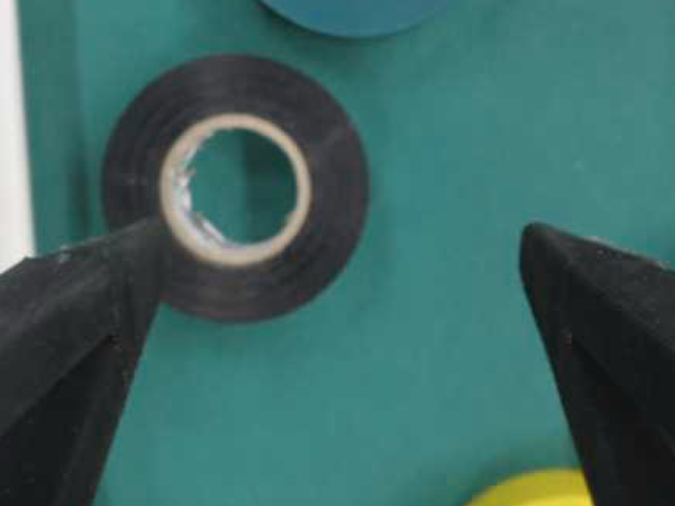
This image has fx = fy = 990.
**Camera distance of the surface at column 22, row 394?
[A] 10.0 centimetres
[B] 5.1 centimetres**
[A]

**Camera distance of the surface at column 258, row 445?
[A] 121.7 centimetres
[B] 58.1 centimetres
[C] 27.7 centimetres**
[C]

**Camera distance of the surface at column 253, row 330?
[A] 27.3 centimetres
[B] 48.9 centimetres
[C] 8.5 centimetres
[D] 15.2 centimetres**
[A]

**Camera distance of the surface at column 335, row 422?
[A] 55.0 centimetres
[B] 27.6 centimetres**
[B]

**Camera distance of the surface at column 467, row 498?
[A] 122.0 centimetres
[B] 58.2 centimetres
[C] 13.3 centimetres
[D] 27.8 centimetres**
[D]

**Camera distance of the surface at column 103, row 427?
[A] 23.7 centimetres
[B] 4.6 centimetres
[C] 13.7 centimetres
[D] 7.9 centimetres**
[C]

